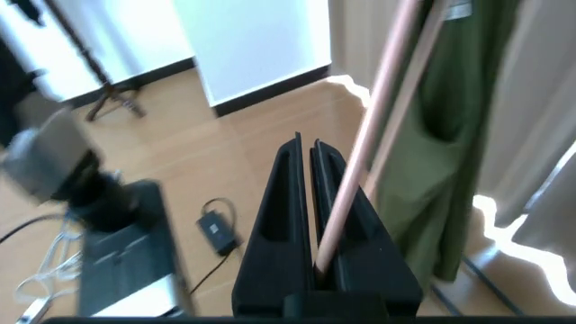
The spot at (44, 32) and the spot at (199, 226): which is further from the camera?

spot at (44, 32)

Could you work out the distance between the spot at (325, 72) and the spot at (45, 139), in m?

1.76

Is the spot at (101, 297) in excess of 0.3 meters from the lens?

Yes

